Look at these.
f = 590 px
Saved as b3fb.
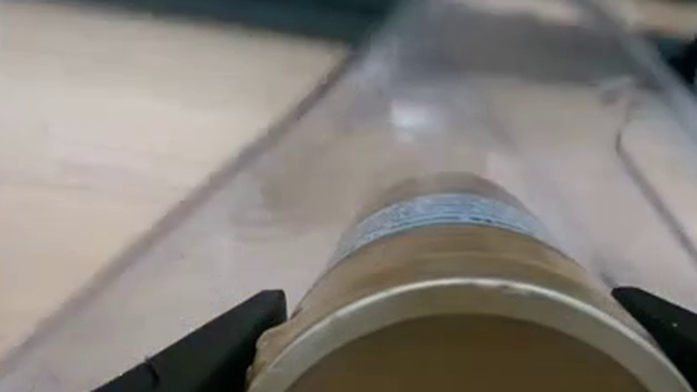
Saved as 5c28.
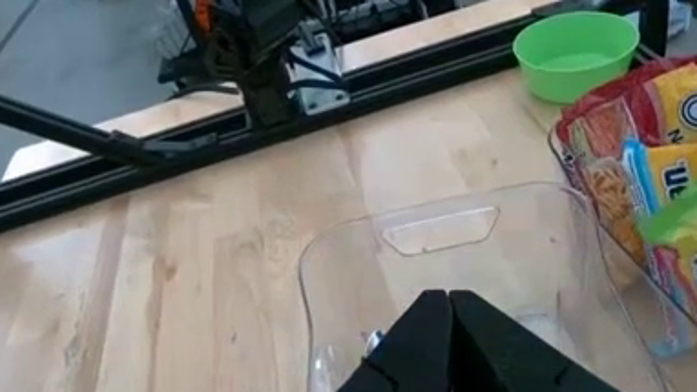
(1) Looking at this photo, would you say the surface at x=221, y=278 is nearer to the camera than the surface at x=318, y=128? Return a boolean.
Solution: True
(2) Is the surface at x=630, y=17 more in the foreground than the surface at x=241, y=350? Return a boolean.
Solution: False
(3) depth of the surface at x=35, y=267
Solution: About 0.599 m.
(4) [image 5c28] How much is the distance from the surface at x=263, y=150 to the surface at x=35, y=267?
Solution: 0.254 m
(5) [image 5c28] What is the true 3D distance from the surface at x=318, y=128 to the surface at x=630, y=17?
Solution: Somewhere around 0.360 m.
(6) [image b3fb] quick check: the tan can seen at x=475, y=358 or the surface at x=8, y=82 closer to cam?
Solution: The tan can seen at x=475, y=358 sits closer.
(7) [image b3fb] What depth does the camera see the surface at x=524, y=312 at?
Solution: Approximately 0.067 m.
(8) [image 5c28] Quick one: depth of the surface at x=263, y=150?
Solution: It's roughly 0.653 m from the lens.
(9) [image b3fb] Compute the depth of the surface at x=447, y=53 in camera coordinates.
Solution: 0.209 m from the camera.
